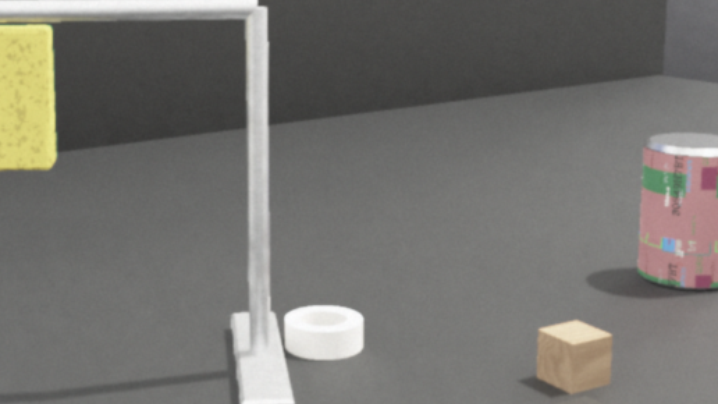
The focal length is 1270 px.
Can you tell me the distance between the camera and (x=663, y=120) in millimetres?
1709

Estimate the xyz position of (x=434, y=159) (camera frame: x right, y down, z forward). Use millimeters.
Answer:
(86, -48, 1452)

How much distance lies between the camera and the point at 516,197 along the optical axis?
1.276 meters

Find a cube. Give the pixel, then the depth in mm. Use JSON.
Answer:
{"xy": [573, 357], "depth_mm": 774}

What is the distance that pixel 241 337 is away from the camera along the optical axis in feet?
2.730

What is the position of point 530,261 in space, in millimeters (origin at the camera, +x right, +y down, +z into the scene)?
(141, 48, 1055)

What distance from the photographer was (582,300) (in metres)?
0.957

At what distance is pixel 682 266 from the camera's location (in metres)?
0.972

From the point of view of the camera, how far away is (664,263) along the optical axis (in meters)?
0.979

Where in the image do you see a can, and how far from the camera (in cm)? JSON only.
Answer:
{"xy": [690, 212], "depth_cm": 96.1}

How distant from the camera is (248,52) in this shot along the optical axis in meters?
0.757

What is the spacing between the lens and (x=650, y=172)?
97.8 centimetres
